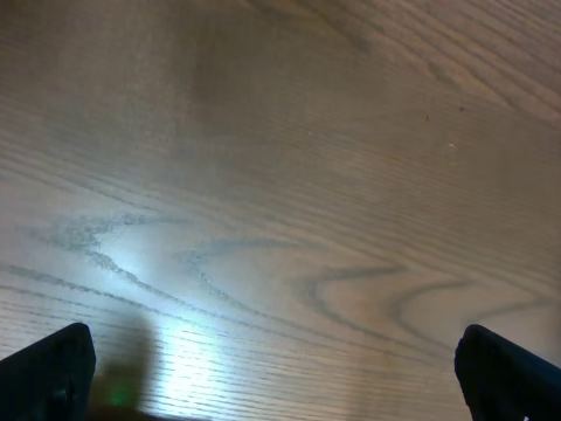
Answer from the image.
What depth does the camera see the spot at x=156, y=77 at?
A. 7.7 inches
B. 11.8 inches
B
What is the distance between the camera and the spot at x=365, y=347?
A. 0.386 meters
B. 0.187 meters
A
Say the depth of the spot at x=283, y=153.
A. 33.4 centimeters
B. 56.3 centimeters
A
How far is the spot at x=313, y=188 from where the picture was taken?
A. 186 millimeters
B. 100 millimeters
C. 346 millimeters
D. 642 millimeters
C
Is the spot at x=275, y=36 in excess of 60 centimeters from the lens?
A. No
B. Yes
A
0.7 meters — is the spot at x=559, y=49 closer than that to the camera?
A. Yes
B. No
A
